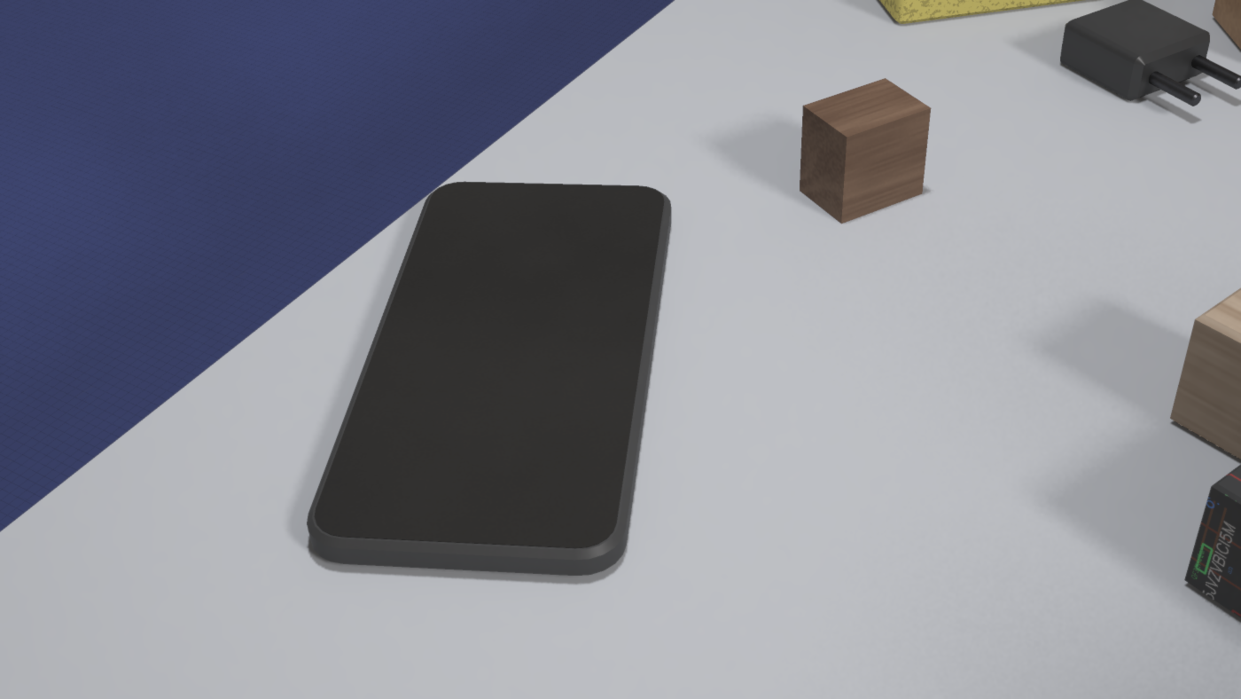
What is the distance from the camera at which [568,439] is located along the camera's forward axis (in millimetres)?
353

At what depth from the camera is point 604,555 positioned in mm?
326

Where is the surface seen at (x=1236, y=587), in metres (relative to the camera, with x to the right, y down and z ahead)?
(0.127, 0.049, 0.309)

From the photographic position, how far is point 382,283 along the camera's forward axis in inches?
16.50

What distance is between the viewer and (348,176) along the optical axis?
2.05 m

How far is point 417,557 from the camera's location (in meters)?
0.33

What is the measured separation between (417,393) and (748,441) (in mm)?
82

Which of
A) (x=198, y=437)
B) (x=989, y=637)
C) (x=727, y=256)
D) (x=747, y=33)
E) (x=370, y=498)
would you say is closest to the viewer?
(x=989, y=637)

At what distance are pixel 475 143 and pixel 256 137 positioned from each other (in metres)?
0.32

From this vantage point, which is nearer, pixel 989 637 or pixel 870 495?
pixel 989 637

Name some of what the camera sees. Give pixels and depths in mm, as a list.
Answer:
- block (863, 149): 421 mm
- phone (503, 386): 369 mm

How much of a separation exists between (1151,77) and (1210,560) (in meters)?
0.21

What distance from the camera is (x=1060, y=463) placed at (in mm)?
352

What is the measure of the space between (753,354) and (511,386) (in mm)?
64

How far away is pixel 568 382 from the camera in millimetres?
369

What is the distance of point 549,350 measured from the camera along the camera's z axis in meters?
0.38

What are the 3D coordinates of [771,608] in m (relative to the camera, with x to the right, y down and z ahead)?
(0.032, 0.055, 0.320)

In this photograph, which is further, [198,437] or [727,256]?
[727,256]
